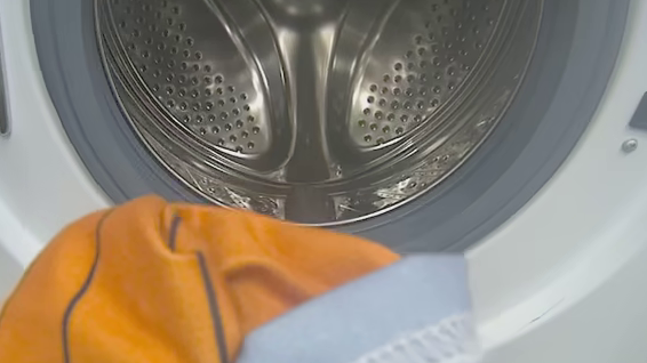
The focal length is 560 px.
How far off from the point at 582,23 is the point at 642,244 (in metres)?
0.148

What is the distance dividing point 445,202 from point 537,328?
0.111 meters

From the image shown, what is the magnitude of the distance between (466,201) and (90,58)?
9.99 inches

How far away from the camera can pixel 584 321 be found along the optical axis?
0.407 metres

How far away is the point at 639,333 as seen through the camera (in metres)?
0.416

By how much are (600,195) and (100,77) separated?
324 millimetres

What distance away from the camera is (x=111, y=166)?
0.350 metres

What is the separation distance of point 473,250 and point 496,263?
0.020 metres

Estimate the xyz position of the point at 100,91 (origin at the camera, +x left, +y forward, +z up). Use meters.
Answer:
(0.139, 0.339, 0.056)

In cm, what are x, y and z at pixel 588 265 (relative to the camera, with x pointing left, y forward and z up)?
(-17.4, 39.6, -5.8)

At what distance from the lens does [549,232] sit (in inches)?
15.48

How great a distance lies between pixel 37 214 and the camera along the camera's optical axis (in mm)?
356

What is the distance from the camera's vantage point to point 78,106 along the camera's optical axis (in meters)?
0.329

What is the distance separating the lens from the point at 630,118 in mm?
359

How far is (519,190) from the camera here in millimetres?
377

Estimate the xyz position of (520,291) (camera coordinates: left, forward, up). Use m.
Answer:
(-0.137, 0.410, -0.079)

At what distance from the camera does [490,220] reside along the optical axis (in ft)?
1.265

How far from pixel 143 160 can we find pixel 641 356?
38.6 cm
